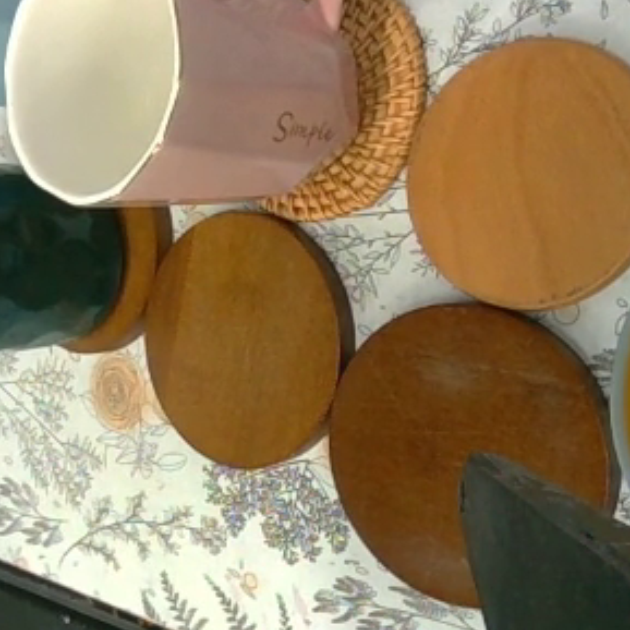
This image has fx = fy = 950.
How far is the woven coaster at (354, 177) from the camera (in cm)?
35.0
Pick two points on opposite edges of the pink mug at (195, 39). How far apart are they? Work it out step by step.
Physical size ≈ 11.1 cm
Opposite edges: (10, 47), (339, 33)
Size in pixels = sqrt((339 - 10)^2 + (47 - 33)^2) = 329 px
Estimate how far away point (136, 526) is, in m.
0.47
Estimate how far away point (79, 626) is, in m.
0.51
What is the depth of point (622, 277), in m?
0.30
